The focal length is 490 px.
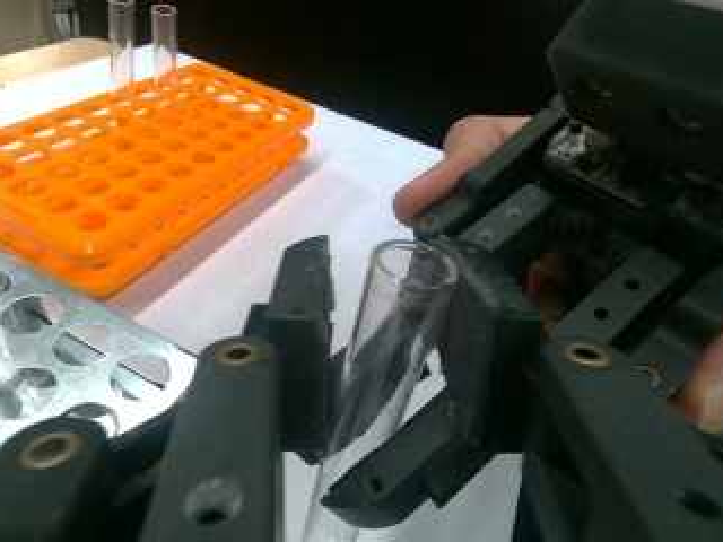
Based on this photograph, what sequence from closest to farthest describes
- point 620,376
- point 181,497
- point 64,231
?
point 181,497 → point 620,376 → point 64,231

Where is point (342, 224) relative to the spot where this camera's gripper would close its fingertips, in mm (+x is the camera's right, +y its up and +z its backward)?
(-18, 42, -255)

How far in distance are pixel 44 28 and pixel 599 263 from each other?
1907 millimetres

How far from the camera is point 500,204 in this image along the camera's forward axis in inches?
5.44

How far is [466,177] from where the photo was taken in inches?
5.43

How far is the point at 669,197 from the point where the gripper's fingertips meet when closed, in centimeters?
7.5

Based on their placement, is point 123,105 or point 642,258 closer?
point 642,258

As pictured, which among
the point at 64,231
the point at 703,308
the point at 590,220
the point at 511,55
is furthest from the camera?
the point at 511,55

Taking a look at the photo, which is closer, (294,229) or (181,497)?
(181,497)

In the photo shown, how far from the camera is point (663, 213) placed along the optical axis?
117 mm

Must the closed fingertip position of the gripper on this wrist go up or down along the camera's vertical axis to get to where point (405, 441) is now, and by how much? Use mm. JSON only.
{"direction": "down", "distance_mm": 23}

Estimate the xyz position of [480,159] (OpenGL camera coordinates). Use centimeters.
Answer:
(3.6, 3.4, -15.2)

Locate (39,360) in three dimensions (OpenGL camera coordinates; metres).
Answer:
(-0.103, -0.028, -0.149)

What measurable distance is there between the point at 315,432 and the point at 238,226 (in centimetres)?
27.2

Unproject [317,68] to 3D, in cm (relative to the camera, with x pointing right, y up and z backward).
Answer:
(-10.5, 47.3, -114.1)

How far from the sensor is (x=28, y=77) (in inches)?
18.70

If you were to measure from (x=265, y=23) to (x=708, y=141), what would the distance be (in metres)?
1.208

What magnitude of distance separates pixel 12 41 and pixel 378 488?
6.428ft

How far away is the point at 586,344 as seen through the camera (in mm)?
75

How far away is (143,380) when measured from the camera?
15.5 cm

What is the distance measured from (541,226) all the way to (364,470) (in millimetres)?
87

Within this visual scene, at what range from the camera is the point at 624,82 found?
114 millimetres

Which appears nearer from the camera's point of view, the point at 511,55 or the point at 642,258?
the point at 642,258

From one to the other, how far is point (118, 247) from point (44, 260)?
0.049m

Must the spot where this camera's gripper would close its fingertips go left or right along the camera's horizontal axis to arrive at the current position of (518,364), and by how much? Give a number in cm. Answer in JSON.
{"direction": "right", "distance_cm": 2.2}

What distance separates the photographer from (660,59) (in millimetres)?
106

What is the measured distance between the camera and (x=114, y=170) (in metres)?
0.280
